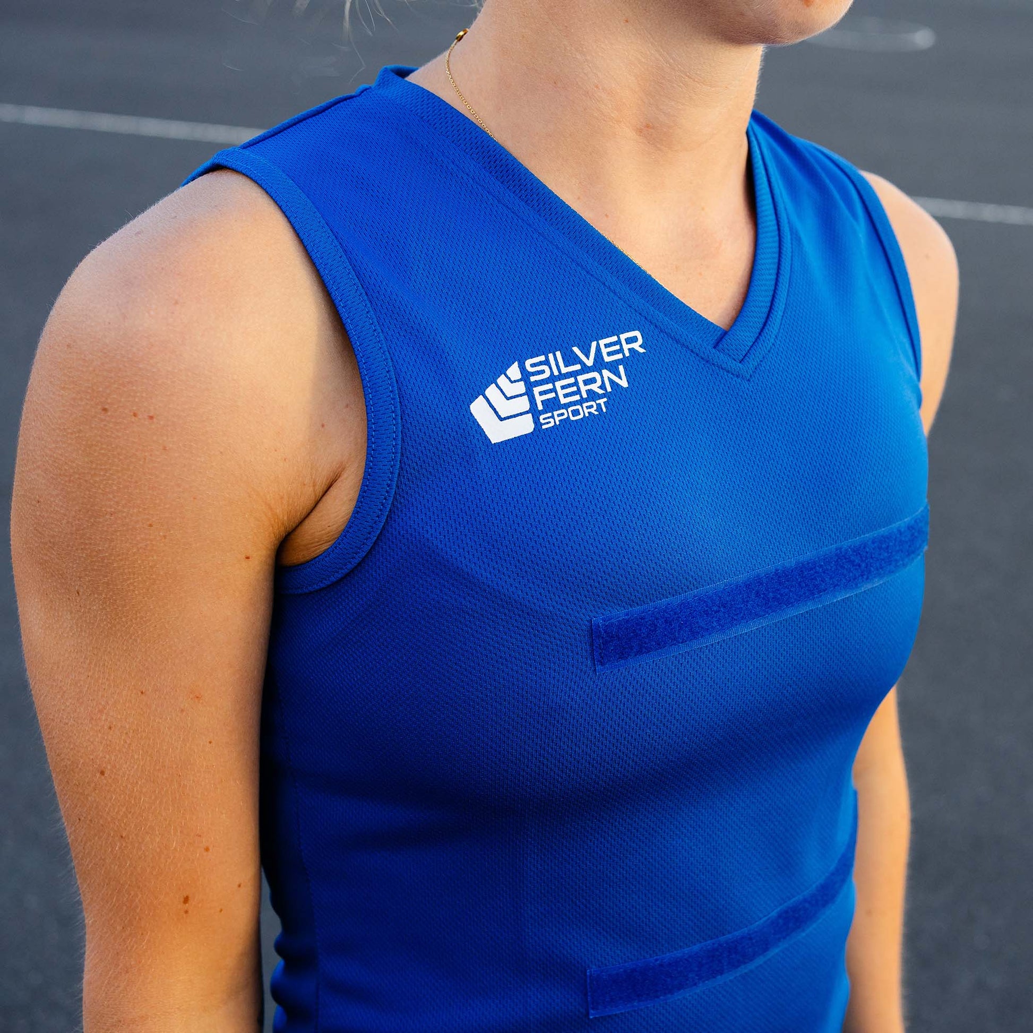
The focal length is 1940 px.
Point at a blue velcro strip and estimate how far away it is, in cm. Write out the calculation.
Pixel: (756, 595)
Edge pixels: (595, 651), (927, 539)
Apparent size = sqrt((927 - 595)^2 + (651 - 539)^2) = 350 px
True size: about 13.8 cm
Distance = focal length * true size / apparent size = 1940 * 13.8 / 350 = 76.5 cm
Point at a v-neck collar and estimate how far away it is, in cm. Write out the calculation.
Pixel: (610, 256)
Edge pixels: (371, 86), (777, 318)
Apparent size = sqrt((777 - 371)^2 + (318 - 86)^2) = 468 px
True size: about 18.8 cm
Distance = focal length * true size / apparent size = 1940 * 18.8 / 468 = 77.9 cm
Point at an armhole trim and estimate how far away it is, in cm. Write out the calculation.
Pixel: (367, 368)
Edge pixels: (280, 170), (367, 551)
Apparent size = sqrt((367 - 280)^2 + (551 - 170)^2) = 391 px
True size: about 14.5 cm
Distance = focal length * true size / apparent size = 1940 * 14.5 / 391 = 71.9 cm
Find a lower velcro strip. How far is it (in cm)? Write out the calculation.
Pixel: (718, 950)
Edge pixels: (588, 1013), (852, 870)
Apparent size = sqrt((852 - 588)^2 + (1013 - 870)^2) = 300 px
True size: about 12.7 cm
Distance = focal length * true size / apparent size = 1940 * 12.7 / 300 = 82.1 cm
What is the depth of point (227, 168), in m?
0.743
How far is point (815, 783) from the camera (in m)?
0.833
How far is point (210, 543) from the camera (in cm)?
70.2
